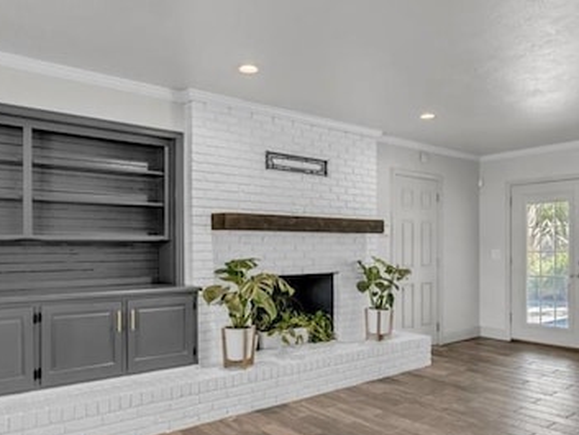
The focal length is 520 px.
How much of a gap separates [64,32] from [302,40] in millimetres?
1434

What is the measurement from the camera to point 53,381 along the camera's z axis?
136 inches

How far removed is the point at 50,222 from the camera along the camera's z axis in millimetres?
3991

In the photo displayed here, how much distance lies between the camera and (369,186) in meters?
5.74

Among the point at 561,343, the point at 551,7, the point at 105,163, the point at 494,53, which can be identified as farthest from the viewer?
the point at 561,343

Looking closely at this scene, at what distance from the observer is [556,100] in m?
4.60

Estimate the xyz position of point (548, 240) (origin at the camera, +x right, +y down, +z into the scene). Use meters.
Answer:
(3.29, 0.31, 6.61)

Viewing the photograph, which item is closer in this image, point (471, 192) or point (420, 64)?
point (420, 64)

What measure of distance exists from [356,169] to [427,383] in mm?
2293

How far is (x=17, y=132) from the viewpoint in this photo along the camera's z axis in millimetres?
3823

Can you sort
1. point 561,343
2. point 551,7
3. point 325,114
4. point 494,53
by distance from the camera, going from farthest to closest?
point 561,343, point 325,114, point 494,53, point 551,7

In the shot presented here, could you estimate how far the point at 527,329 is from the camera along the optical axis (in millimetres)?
6746

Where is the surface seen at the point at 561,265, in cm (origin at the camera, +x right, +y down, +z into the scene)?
(338, 60, 644)

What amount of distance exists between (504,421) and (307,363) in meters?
1.61

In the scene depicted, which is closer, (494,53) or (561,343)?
(494,53)

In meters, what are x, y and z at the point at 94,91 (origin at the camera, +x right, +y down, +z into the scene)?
(-1.47, -0.94, 4.01)

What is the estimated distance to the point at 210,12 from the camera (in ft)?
9.75

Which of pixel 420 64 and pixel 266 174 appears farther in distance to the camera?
pixel 266 174

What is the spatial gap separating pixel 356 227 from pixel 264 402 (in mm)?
2056

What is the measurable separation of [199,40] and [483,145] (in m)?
4.38

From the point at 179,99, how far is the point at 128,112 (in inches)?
18.1

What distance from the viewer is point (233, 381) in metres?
3.97

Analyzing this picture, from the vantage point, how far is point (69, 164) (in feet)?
13.0
